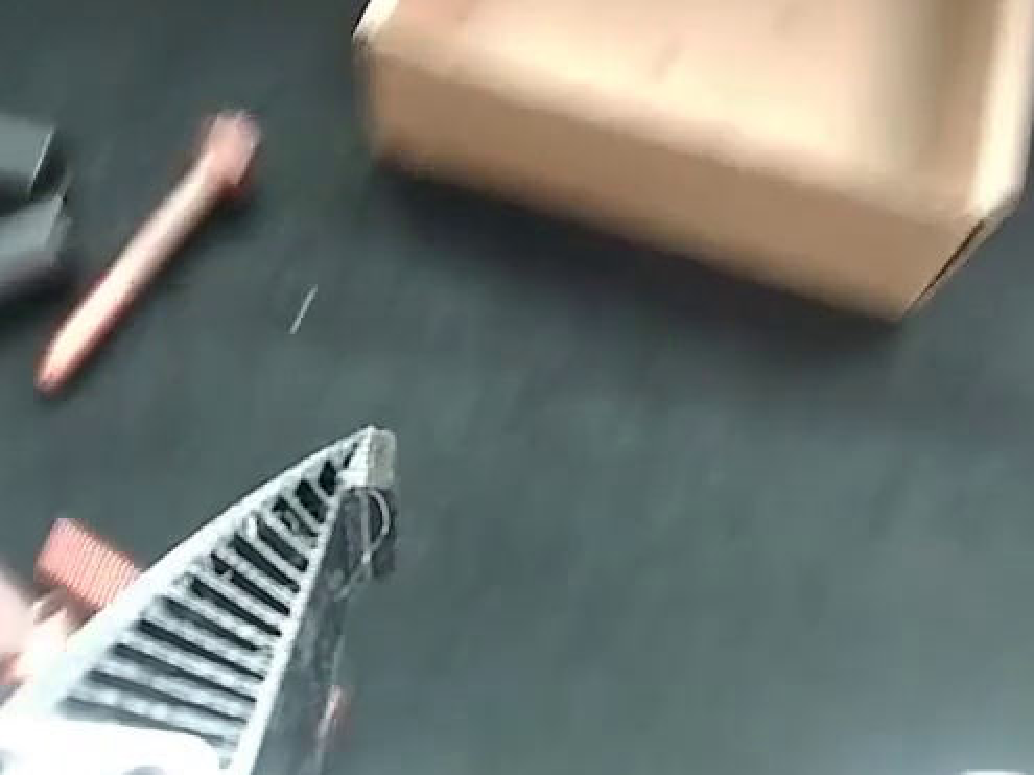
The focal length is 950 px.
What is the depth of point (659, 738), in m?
0.190
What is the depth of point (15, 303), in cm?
25.8
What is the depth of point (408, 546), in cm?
21.5
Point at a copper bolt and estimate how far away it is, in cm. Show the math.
Position in the image: (222, 159)
Opposite edges: (50, 391), (251, 119)
Apparent span = sqrt((251 - 50)^2 + (391 - 119)^2) = 338 px
Actual span ≈ 9.4 cm
Depth = focal length * actual span / apparent span = 950 * 9.4 / 338 = 26.4 cm
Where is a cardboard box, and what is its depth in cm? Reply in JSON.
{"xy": [734, 40], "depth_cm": 30.3}
